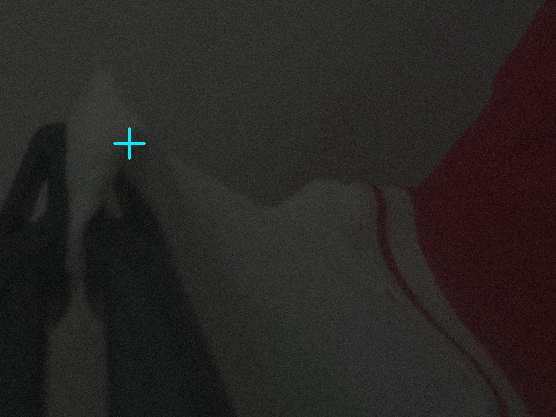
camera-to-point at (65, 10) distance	384mm
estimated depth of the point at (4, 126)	364mm
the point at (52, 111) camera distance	375mm
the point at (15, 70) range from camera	369mm
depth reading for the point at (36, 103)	370mm
